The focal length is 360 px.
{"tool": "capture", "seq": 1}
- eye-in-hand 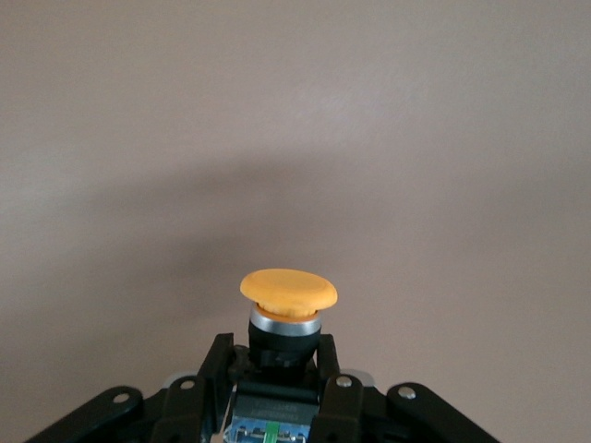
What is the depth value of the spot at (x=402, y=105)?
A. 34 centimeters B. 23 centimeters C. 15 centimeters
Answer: A
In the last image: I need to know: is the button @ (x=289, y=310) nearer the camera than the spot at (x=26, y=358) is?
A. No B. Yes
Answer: B
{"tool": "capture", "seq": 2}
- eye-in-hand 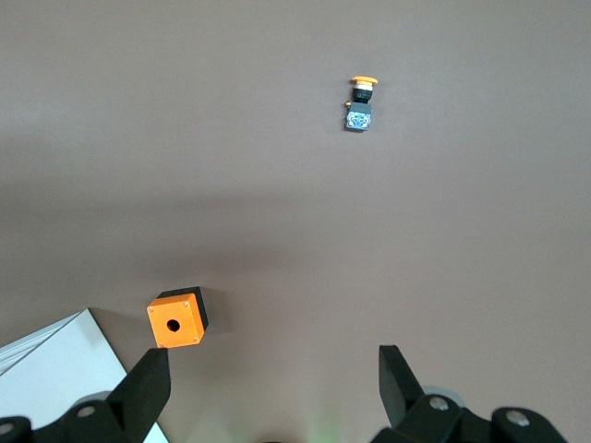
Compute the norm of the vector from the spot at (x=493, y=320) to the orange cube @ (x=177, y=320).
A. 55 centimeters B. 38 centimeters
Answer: A
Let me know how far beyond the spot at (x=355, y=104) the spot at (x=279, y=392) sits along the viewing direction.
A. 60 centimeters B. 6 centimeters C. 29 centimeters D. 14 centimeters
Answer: D
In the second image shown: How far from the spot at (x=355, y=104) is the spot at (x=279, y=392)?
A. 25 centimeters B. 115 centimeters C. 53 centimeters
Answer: C
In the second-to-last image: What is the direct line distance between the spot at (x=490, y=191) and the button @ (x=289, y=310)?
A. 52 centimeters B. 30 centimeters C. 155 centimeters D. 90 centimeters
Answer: B
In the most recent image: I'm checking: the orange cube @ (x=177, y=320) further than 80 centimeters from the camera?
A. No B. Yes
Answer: A
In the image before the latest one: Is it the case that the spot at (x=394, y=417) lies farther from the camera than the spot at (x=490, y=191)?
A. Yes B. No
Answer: B
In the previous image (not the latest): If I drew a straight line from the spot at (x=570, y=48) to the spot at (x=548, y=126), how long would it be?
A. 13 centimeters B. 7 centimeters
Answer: B
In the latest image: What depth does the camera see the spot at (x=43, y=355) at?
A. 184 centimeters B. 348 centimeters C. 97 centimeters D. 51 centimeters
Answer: D
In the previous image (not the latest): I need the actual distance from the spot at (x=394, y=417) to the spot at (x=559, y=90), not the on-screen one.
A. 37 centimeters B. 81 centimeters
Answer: A
